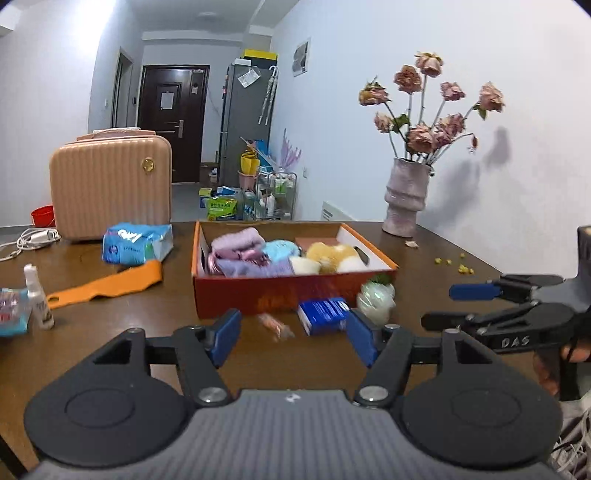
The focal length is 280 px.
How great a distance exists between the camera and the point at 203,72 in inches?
149.49

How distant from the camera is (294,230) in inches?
24.07

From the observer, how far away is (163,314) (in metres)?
0.362

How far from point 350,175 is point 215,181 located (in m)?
2.553

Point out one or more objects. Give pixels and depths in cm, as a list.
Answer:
- cluttered trolley (275, 195): 224.2 cm
- dark entry door (171, 122): 396.7 cm
- grey fridge (245, 122): 286.8 cm
- pink suitcase (110, 184): 48.7 cm
- brown bench (77, 338): 27.1 cm

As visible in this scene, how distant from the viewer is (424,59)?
521 mm

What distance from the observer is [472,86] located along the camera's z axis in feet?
2.214

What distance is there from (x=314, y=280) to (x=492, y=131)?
75.6 cm

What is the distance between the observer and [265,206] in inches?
92.88

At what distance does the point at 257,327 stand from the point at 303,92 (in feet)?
7.246

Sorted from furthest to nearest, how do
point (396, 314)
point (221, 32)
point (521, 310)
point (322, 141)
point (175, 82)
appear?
1. point (175, 82)
2. point (221, 32)
3. point (322, 141)
4. point (396, 314)
5. point (521, 310)

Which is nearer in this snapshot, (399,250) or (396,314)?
(396,314)

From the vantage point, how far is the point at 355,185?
1464mm

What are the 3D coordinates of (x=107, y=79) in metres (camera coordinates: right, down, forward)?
(-2.098, -1.866, 2.103)

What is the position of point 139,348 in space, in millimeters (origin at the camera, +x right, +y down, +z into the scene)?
(-53, 34, 78)

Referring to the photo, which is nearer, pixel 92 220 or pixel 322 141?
pixel 92 220

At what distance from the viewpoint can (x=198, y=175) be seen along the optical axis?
451.4 cm

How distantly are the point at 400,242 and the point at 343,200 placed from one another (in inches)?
33.69
